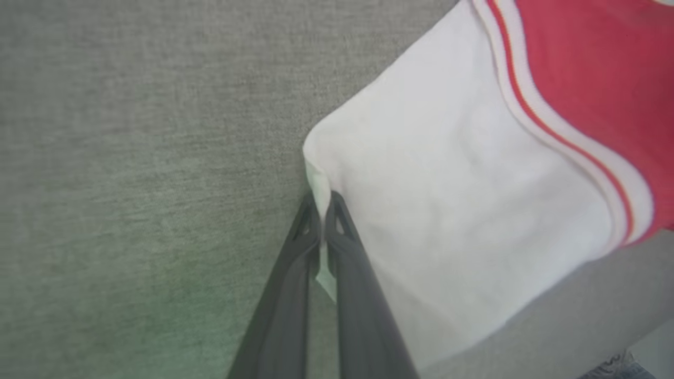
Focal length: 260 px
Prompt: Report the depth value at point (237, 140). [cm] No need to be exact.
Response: 9 centimeters

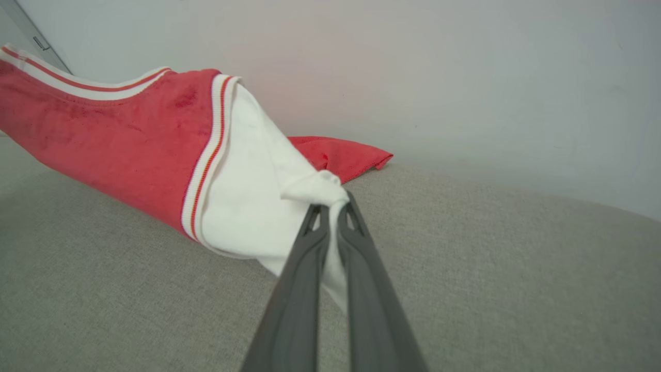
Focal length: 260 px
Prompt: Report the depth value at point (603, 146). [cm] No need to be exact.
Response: 34 centimeters

